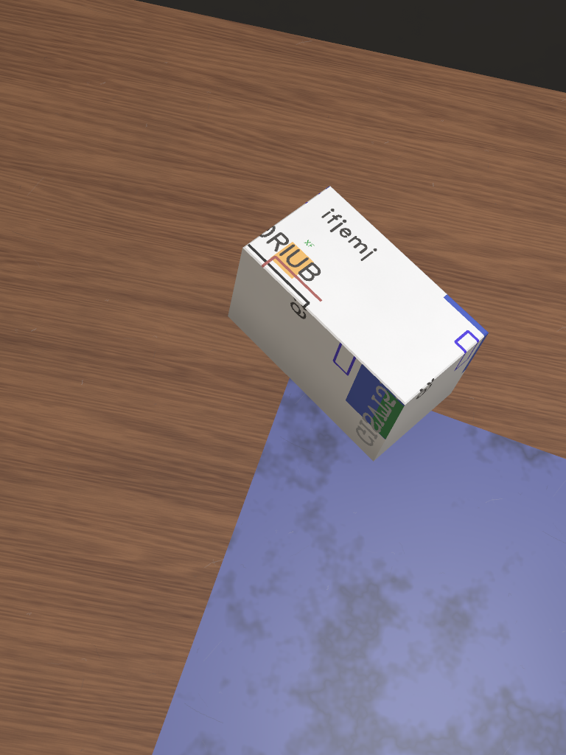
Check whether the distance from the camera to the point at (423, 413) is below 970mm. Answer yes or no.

yes

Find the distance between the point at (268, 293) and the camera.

615mm

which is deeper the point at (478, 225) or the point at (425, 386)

the point at (478, 225)

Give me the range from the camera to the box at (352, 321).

595mm

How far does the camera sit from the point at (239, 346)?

663mm

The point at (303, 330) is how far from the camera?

611mm

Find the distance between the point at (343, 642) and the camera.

590mm

